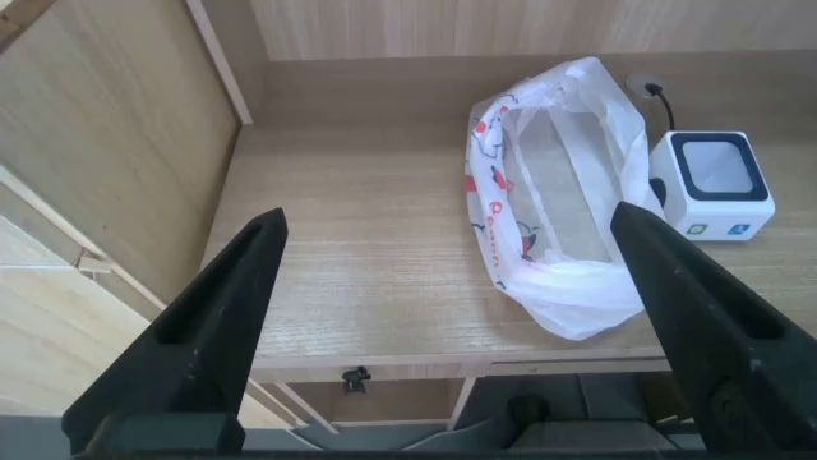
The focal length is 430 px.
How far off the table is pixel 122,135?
Measured up from the table, pixel 122,135 is at 14 cm.
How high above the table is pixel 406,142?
Measured up from the table, pixel 406,142 is at 0 cm.
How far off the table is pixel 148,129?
Relative to the table, the height of pixel 148,129 is 12 cm.
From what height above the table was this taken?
The lens's height over the table is 41 cm.
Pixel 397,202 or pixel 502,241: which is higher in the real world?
Of pixel 397,202 and pixel 502,241, pixel 502,241 is higher.
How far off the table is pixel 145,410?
Pixel 145,410 is 34 cm above the table.
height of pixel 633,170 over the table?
Pixel 633,170 is 4 cm above the table.
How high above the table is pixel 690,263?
Relative to the table, the height of pixel 690,263 is 32 cm.
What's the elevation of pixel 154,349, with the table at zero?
Measured up from the table, pixel 154,349 is at 33 cm.
